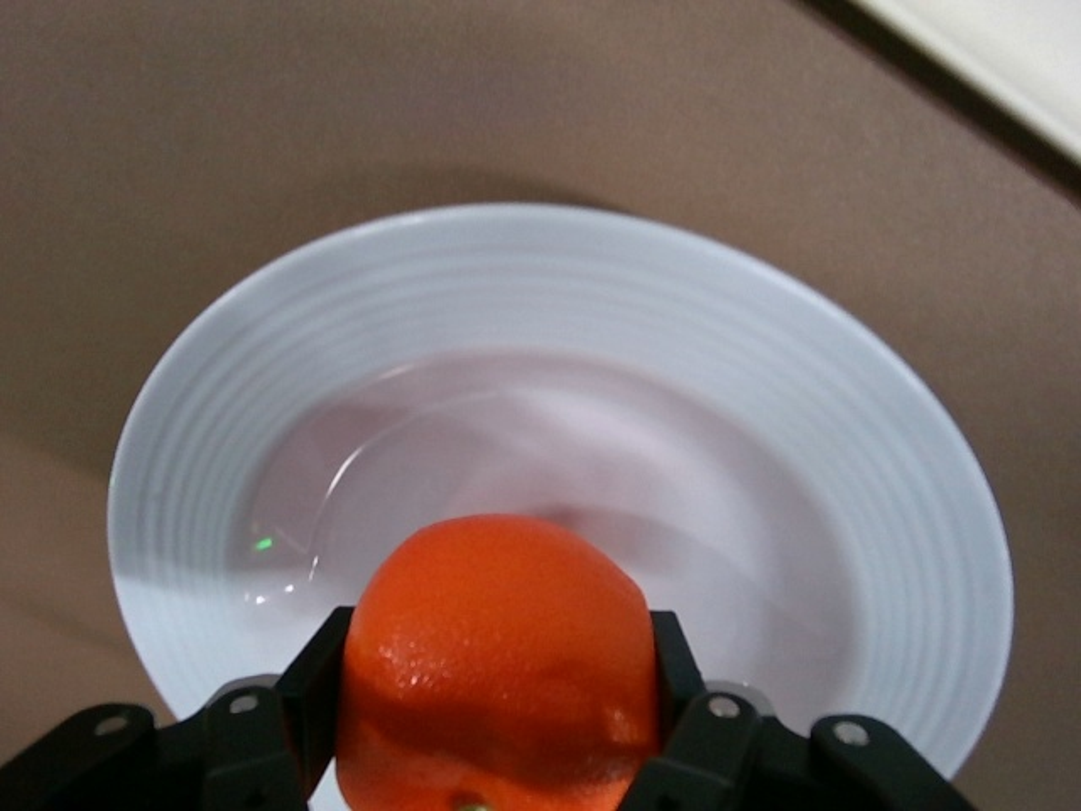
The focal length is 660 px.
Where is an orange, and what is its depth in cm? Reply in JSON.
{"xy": [497, 664], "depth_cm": 11.6}
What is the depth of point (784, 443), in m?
0.13
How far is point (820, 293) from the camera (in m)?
0.14
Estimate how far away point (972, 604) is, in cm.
13.8
